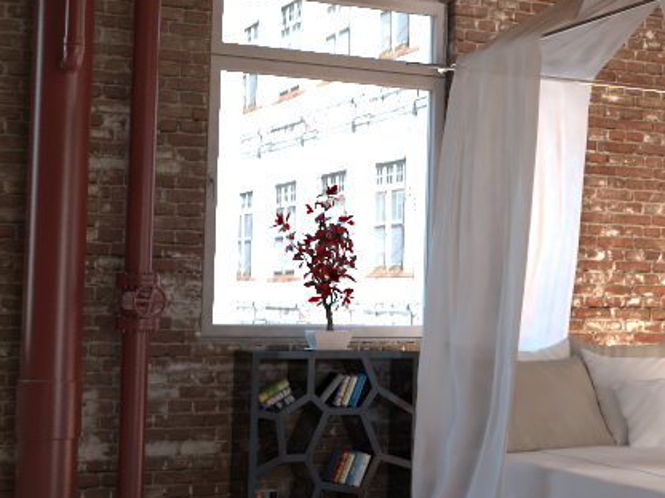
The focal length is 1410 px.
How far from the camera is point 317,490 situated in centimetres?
677

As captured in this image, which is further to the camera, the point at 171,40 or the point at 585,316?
the point at 585,316

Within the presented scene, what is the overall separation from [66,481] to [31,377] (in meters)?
0.48

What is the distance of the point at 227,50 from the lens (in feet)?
23.2

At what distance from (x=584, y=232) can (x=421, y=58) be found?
4.30ft

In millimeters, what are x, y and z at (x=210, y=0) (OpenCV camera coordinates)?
(-582, -1201, 6967)

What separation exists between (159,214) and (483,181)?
6.23 feet

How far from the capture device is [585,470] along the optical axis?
5.07 m

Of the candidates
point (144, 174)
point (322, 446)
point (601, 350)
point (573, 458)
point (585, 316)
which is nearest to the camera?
point (573, 458)

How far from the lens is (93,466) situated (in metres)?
6.72

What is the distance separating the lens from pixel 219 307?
7.04m

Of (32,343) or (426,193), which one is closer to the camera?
(32,343)

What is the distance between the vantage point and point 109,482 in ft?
22.1

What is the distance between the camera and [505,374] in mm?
5329

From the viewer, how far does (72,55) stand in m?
6.27

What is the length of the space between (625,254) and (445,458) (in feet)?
7.92

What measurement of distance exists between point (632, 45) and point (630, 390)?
2.66 metres

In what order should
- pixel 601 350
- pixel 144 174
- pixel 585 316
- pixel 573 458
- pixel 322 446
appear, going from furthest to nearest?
pixel 585 316 > pixel 322 446 > pixel 144 174 > pixel 601 350 > pixel 573 458

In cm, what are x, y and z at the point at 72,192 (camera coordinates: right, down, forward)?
(-112, -25, 642)

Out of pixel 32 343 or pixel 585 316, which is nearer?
pixel 32 343

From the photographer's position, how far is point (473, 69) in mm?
5764

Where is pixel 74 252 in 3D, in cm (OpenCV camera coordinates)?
(-111, 2, 642)

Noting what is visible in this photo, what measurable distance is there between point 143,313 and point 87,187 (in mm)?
615
